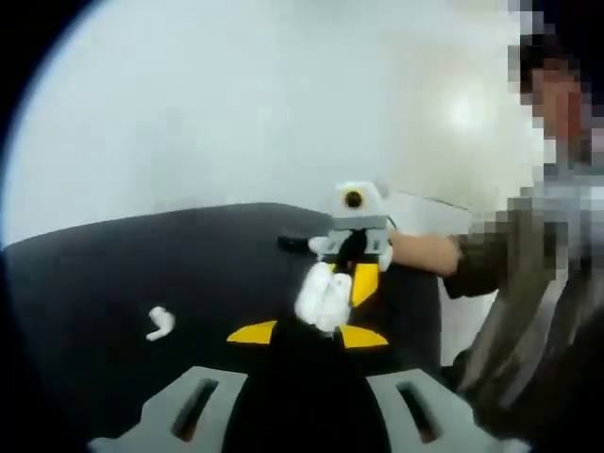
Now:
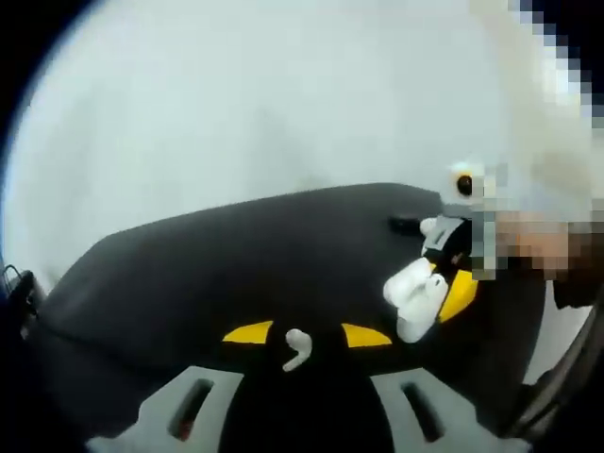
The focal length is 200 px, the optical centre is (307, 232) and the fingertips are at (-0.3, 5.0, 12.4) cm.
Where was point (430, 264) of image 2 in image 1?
[330, 265]
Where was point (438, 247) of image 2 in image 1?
[334, 252]
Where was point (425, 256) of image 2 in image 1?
[323, 261]
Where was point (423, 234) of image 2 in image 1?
[312, 251]
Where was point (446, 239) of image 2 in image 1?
[340, 246]
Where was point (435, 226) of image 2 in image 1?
[324, 241]
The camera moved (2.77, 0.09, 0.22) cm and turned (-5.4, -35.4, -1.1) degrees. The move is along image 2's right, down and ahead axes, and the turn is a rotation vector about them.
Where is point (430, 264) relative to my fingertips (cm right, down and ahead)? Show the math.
In image 1: (330, 265)
Lens distortion: too large to triangulate
Depth by eye ~ 15.2 cm
Right of the camera ~ 10.9 cm
Down from the camera ~ 2.9 cm
Offset = (right, down, depth) - fingertips = (10.9, 2.9, 15.2) - (-0.3, 5.0, 12.4) = (11.2, -2.1, 2.8) cm
Between the fingers? no
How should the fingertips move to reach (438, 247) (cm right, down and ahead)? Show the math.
In image 1: (334, 252)
Lens distortion: too large to triangulate
Depth by eye ~ 17.2 cm
Right of the camera ~ 13.3 cm
Down from the camera ~ 1.6 cm
Offset = (right, down, depth) - fingertips = (13.3, 1.6, 17.2) - (-0.3, 5.0, 12.4) = (13.6, -3.4, 4.8) cm
Between the fingers? no
